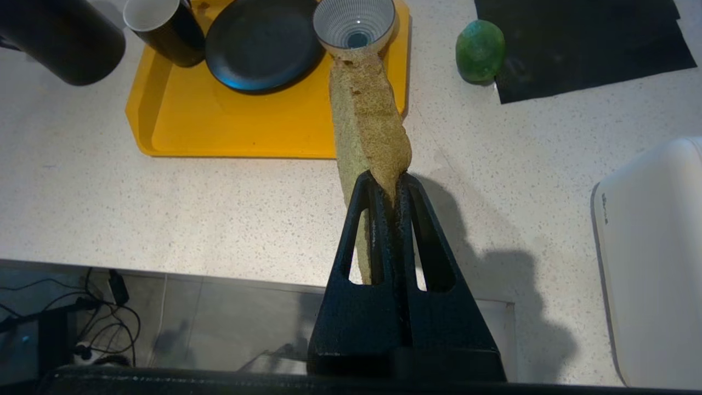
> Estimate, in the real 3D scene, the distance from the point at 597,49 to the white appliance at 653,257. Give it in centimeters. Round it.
32 centimeters
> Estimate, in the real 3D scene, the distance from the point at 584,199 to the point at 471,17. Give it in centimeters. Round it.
31 centimeters
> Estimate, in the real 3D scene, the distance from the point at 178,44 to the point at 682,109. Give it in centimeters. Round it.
69 centimeters
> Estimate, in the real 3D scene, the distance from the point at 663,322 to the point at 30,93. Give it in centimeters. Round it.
94 centimeters
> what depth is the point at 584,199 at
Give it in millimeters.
426 millimeters
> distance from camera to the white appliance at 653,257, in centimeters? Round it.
30 centimeters
